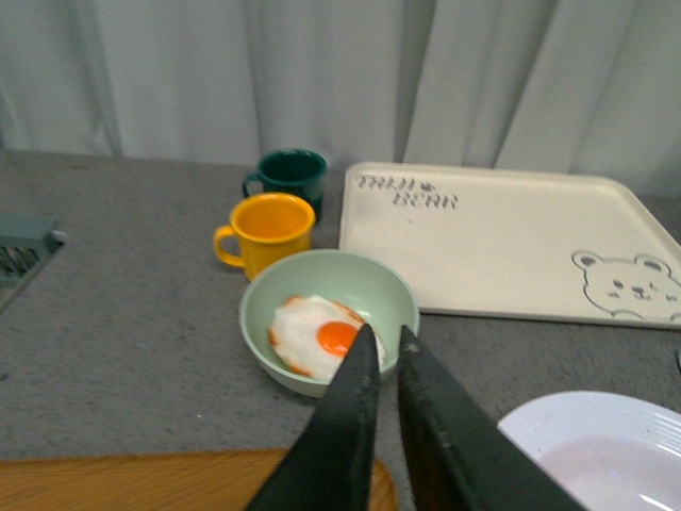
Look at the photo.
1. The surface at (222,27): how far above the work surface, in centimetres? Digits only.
18.6
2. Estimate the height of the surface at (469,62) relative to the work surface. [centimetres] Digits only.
16.5
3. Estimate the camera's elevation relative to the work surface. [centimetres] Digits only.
29.1
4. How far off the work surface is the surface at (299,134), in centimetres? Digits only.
5.5
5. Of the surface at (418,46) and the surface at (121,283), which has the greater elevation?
surface at (418,46)
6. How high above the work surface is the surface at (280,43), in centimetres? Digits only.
17.0
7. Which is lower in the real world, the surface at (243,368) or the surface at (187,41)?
surface at (243,368)
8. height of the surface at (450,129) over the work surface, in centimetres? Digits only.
8.1
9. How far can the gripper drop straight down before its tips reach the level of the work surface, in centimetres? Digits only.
21.3
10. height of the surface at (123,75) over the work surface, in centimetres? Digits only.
12.3
